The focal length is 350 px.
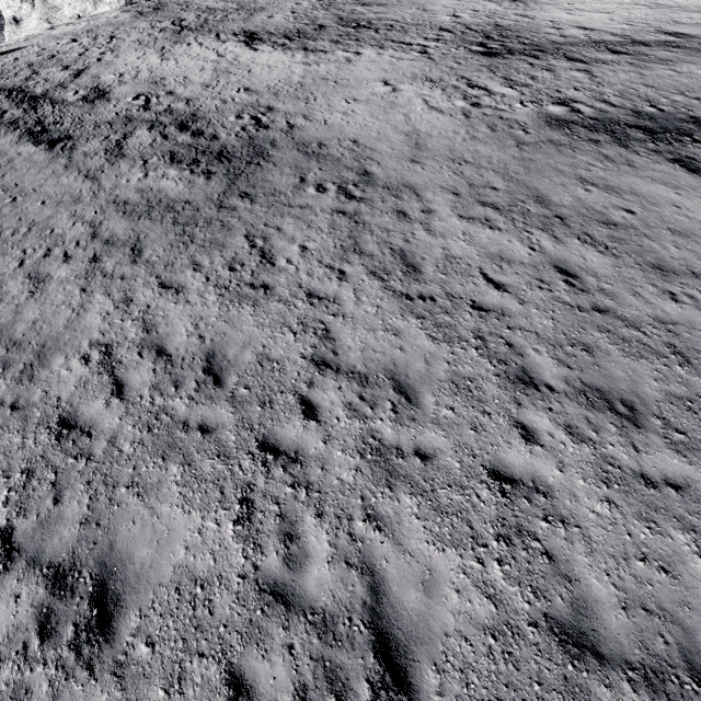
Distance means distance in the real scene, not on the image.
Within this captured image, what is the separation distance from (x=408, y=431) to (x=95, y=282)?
9.32 meters

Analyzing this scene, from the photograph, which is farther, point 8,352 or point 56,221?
point 56,221

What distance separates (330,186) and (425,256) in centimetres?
516

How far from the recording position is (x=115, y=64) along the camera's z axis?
25188 millimetres

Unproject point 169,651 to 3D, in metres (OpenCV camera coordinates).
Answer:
(-2.42, 4.02, 4.69)

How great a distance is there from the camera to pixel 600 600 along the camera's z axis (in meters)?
4.88

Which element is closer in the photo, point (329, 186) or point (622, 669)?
point (622, 669)

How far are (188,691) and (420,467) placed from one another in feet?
14.2

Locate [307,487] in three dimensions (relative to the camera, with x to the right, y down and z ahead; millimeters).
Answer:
(-738, 2344, 5977)

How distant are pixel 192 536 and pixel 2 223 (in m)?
13.2

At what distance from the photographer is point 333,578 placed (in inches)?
202

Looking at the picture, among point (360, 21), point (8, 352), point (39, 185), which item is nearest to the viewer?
point (8, 352)

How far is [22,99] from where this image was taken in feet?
67.2

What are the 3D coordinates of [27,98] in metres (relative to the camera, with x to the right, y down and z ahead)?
(-18.95, -14.83, 20.59)

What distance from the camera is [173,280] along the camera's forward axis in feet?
31.5

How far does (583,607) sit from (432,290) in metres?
6.65

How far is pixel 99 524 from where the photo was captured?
572cm

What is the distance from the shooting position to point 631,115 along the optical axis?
52.4 ft

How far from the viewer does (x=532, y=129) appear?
603 inches

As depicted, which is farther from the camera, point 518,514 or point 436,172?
point 436,172

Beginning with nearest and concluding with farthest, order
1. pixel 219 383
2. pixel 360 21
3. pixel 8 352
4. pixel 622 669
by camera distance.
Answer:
pixel 622 669 < pixel 219 383 < pixel 8 352 < pixel 360 21

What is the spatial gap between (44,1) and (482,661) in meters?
76.6

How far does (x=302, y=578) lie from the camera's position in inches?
203
